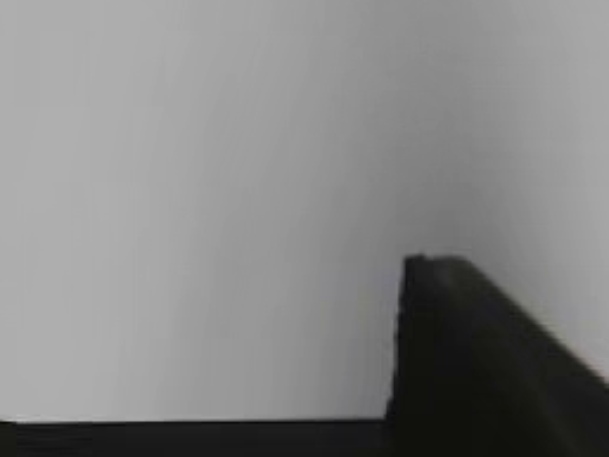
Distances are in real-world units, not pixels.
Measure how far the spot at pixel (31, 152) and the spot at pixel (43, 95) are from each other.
~2.0 centimetres
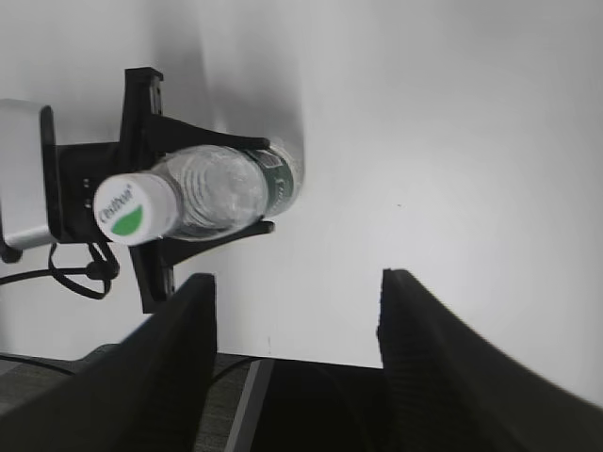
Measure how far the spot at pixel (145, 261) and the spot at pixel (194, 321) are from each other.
~21.2 centimetres
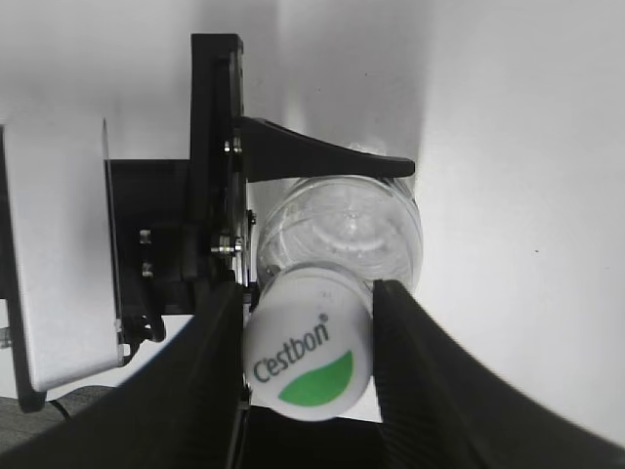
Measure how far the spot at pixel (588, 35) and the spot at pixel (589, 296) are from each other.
~14.2 centimetres
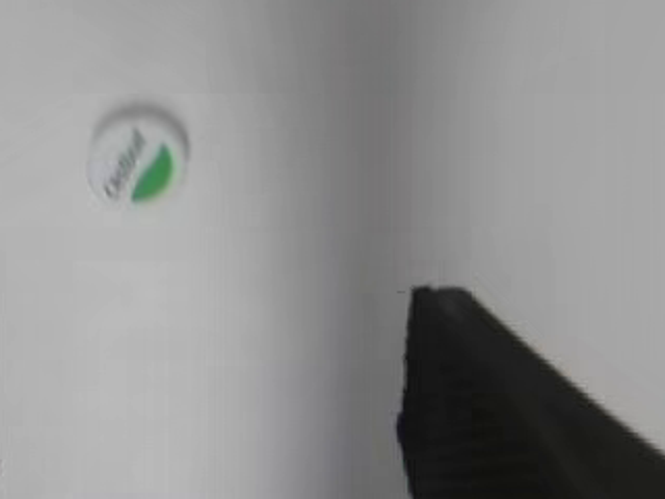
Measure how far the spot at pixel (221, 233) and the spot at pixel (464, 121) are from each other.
~8.4 centimetres
